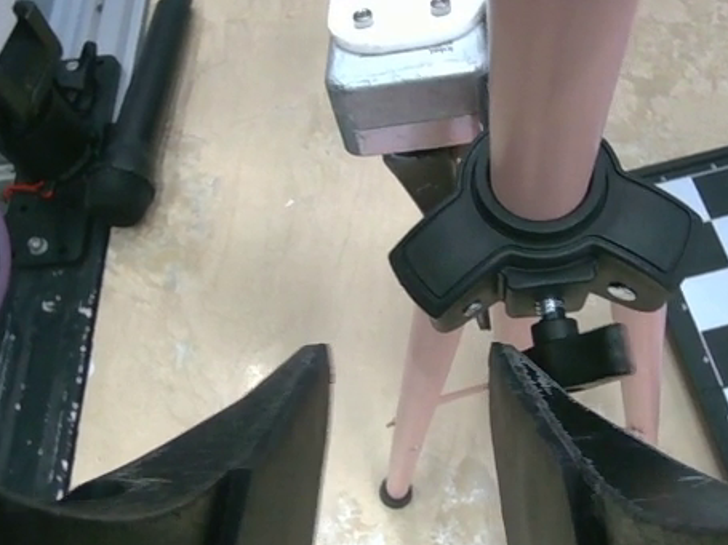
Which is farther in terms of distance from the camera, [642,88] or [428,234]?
[642,88]

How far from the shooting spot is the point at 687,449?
405 millimetres

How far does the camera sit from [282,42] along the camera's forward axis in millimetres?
605

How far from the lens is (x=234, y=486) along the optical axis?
7.7cm

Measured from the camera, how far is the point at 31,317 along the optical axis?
0.527 metres

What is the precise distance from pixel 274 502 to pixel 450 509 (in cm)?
35.0

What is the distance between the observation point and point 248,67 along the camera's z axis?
23.59 inches

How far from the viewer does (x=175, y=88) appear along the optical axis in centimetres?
60.2

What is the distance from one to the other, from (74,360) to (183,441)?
0.454 m

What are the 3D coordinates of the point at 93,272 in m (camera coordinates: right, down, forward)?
(-0.202, 0.000, 0.536)

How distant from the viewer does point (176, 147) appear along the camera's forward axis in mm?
577

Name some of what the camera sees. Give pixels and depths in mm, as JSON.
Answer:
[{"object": "black peg stand", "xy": [143, 90], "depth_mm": 567}]

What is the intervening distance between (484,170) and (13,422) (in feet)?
1.522

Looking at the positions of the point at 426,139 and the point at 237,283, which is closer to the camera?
the point at 426,139

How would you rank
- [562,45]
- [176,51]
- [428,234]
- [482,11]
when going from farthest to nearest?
[176,51]
[482,11]
[428,234]
[562,45]

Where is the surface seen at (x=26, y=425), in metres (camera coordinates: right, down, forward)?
(-0.231, 0.106, 0.492)

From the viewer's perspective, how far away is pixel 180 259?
531 millimetres

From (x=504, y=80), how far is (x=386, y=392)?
37.5 centimetres
